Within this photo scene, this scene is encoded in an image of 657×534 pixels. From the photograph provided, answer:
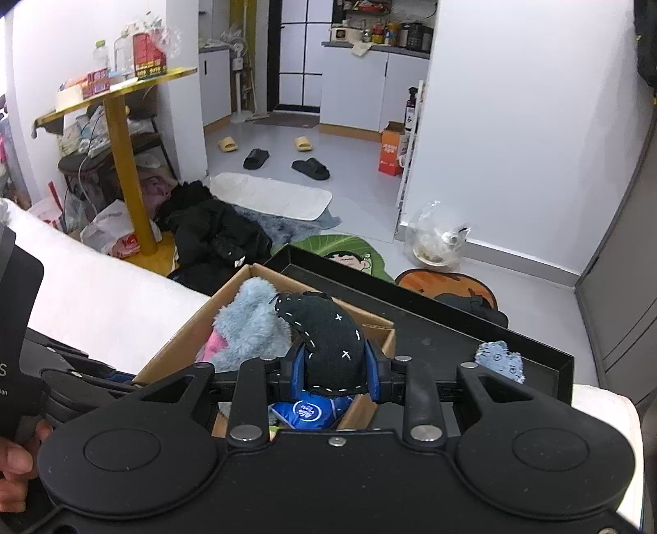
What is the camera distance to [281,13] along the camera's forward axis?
2.039 metres

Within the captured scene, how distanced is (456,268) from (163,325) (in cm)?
106.8

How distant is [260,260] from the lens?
1037 mm

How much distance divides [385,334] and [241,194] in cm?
140.3

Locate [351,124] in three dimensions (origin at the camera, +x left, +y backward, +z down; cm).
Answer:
(-11.1, -216.9, -112.8)

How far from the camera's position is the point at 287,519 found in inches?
1.39

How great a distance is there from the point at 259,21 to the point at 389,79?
150.4 centimetres

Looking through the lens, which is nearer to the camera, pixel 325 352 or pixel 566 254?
pixel 325 352

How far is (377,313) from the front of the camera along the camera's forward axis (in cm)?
37.8

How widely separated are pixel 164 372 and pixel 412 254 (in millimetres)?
1082

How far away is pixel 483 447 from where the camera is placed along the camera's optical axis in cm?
4.9

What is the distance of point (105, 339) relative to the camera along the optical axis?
1.030 feet

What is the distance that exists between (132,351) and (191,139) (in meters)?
1.427

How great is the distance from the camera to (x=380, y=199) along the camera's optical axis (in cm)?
153.0

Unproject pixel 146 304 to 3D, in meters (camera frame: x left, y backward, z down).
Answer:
(0.263, -0.361, 0.046)

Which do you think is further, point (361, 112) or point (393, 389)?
point (361, 112)

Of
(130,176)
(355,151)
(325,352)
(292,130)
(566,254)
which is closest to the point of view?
(325,352)

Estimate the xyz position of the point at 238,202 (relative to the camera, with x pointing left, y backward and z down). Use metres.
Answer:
(0.481, -1.410, -0.334)

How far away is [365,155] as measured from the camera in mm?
1951

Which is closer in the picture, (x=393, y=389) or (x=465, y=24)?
(x=393, y=389)

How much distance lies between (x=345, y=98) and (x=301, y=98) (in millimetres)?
782

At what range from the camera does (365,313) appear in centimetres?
25.4

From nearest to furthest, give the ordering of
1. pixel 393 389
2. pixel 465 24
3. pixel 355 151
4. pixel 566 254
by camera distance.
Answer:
pixel 393 389 < pixel 465 24 < pixel 566 254 < pixel 355 151
